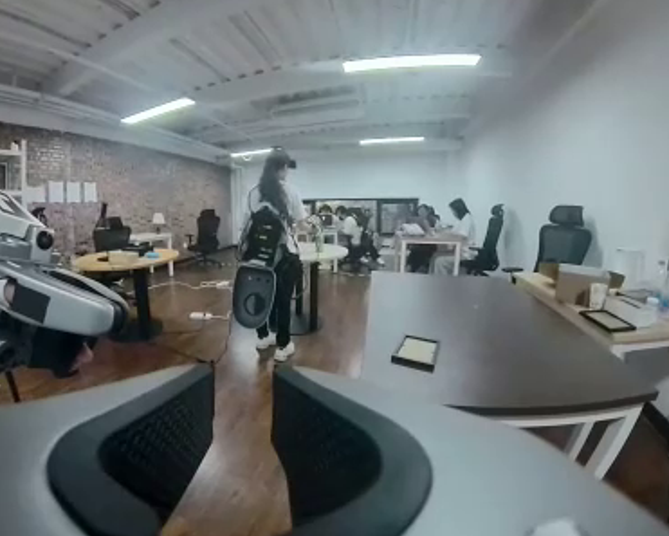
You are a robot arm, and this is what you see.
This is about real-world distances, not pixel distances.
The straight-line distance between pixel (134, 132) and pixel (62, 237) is 6.2 feet.
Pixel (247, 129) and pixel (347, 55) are 7.2 feet apart.
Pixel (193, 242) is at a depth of 14.6 feet.
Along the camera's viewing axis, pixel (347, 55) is 8.0 feet out.
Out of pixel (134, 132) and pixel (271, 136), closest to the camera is pixel (134, 132).
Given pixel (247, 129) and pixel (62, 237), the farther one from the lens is pixel (247, 129).
